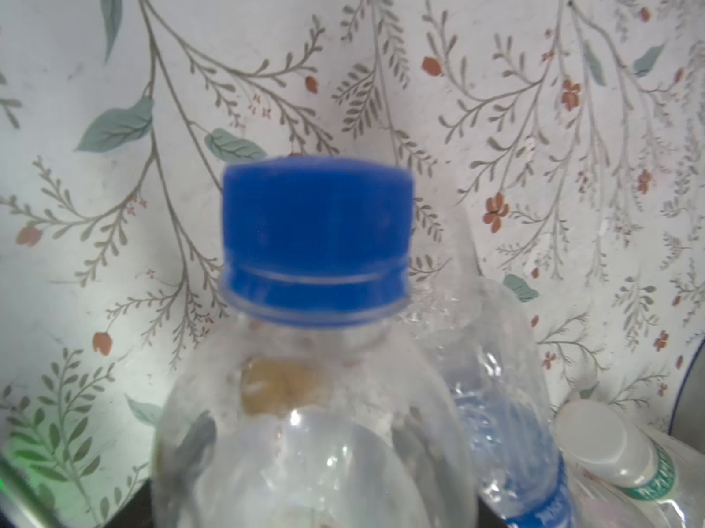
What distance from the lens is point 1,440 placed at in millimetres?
88

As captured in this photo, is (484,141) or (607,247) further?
(607,247)

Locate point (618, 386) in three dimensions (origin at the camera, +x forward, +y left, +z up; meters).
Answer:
(0.262, -0.199, -0.088)

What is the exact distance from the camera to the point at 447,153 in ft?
0.524

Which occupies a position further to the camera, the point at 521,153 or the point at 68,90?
the point at 521,153

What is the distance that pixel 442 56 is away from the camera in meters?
0.149

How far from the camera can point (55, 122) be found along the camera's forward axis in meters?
0.088

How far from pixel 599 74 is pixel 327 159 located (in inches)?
6.87

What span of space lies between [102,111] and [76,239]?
0.147ft

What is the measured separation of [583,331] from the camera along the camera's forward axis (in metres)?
0.232

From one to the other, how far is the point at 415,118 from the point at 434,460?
0.132 m

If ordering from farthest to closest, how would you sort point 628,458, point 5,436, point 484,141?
1. point 628,458
2. point 484,141
3. point 5,436

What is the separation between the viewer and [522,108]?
17.5 cm

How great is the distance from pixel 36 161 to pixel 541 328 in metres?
0.272

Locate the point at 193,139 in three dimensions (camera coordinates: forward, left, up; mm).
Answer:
(108, 63, 46)

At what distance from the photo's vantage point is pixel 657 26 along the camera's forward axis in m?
0.209

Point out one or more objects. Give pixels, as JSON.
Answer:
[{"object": "blue-capped bottle", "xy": [311, 388]}]

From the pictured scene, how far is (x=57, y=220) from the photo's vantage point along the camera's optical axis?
0.092m
